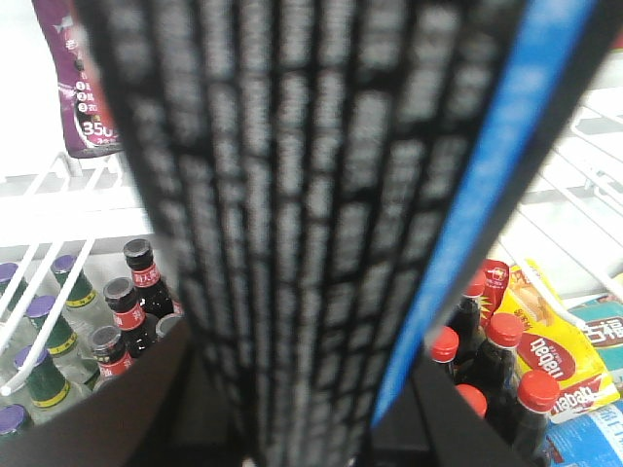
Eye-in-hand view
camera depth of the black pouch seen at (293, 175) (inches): 1.8
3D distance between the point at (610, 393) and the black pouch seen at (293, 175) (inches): 25.3
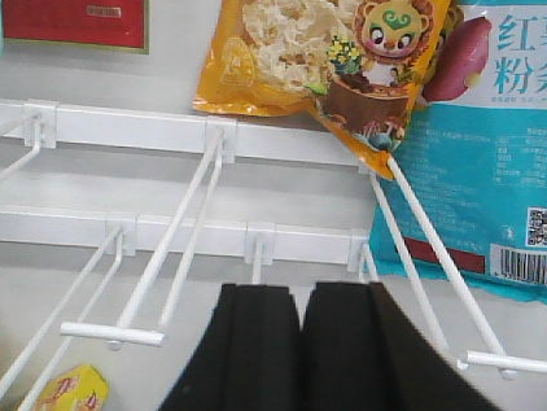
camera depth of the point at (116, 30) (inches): 19.0
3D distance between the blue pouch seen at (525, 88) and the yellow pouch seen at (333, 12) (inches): 5.7
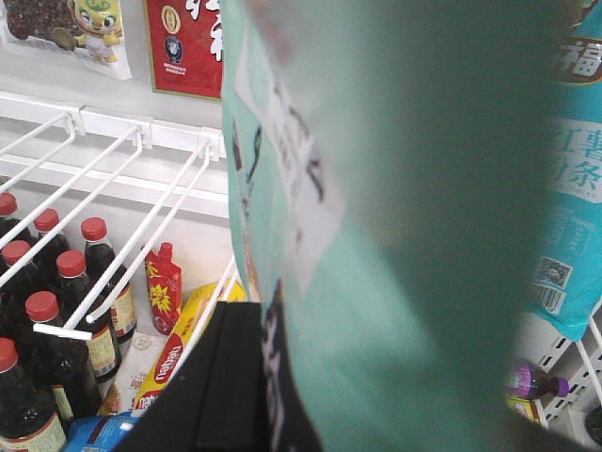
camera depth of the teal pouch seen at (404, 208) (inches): 2.3
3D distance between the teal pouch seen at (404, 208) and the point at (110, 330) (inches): 26.6
